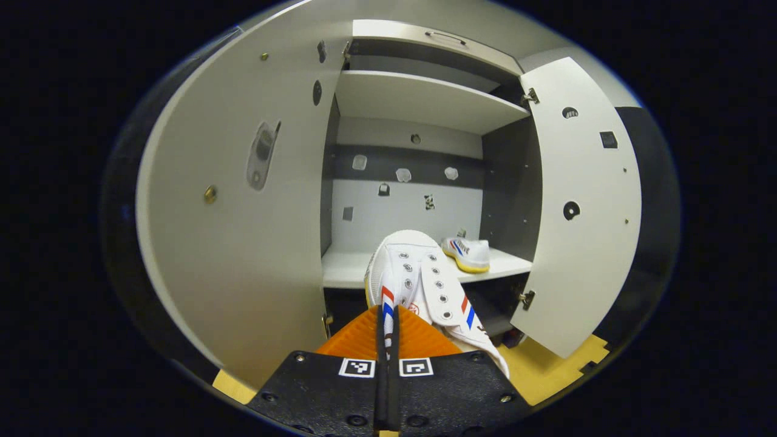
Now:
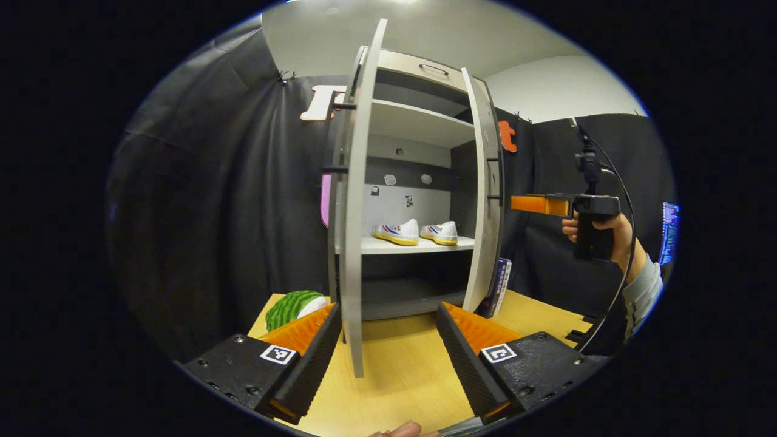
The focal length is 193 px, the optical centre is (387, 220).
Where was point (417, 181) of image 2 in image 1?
[439, 176]
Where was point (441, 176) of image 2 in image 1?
[469, 170]
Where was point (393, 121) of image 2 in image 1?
[405, 100]
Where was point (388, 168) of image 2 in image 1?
[401, 160]
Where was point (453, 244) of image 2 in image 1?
[483, 272]
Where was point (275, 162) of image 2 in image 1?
hidden
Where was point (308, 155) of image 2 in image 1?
hidden
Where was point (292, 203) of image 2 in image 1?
hidden
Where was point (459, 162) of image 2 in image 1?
[496, 153]
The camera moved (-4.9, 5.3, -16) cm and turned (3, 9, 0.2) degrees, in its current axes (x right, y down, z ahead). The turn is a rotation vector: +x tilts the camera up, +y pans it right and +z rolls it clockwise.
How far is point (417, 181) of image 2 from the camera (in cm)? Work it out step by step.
Match in image 1: (439, 176)
Lens distortion: too large to triangulate
Depth by eye ≈ 71.7 cm
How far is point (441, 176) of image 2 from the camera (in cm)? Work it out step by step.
Match in image 1: (469, 170)
Lens distortion: too large to triangulate
Depth by eye ≈ 74.1 cm
